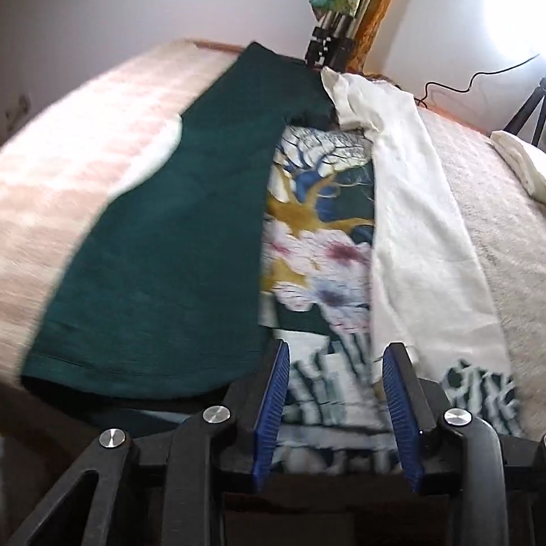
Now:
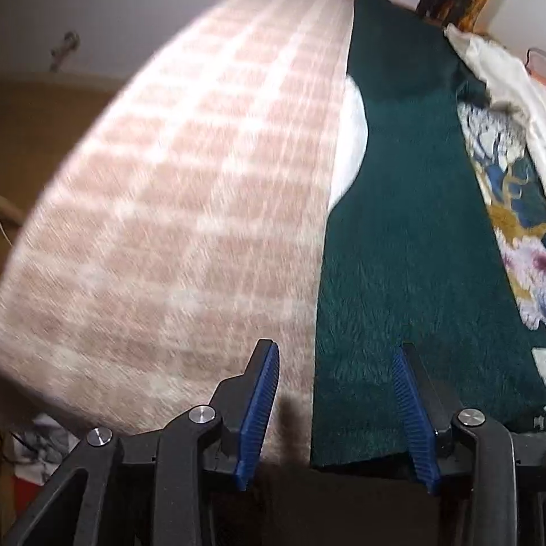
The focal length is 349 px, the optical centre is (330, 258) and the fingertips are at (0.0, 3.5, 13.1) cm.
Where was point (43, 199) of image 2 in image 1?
out of view
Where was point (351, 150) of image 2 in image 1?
[144, 167]
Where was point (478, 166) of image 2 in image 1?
[287, 173]
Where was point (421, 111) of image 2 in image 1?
[238, 133]
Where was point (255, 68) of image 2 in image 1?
[111, 115]
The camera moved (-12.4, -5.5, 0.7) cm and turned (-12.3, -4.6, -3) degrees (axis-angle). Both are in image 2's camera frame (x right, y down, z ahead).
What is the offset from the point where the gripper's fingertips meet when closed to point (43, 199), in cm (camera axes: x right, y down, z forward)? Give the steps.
Match in image 1: out of view, so can't triangulate
Estimated depth ≈ 14.0 cm
Right of the camera ≈ -15.6 cm
Down from the camera ≈ -3.2 cm
Offset = (right, down, depth) − fingertips = (-15.6, -3.2, 14.0) − (0.0, 3.5, 13.1) = (-15.6, -6.7, 0.9) cm
Between the fingers? no
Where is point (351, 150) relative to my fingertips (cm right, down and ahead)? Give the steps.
Match in image 1: (144, 167)
Lens distortion: too large to triangulate
Estimated depth ≈ 21.1 cm
Right of the camera ≈ 1.3 cm
Down from the camera ≈ -6.7 cm
Offset = (right, down, depth) − fingertips = (1.3, -6.7, 21.1) − (0.0, 3.5, 13.1) = (1.3, -10.2, 8.0) cm
Between the fingers? no
